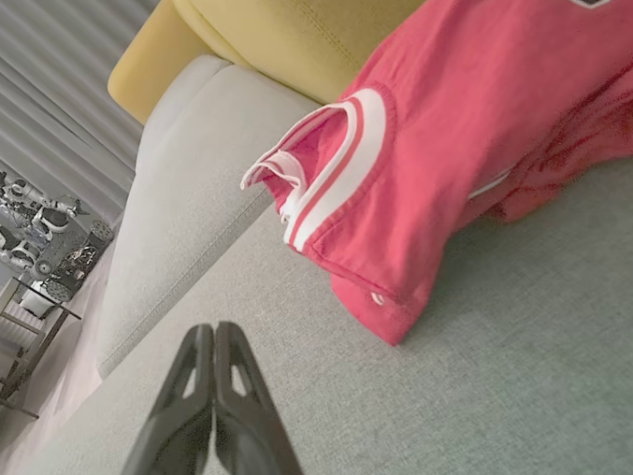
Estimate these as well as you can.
<question>Give the depth of the spot at pixel [389, 367] relative to the camera. Round it. Spell it out.</question>
<answer>Twenty-two centimetres</answer>
<question>Point to the garment.</question>
<answer>[499, 87]</answer>
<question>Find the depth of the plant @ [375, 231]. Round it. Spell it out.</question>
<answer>Not found</answer>
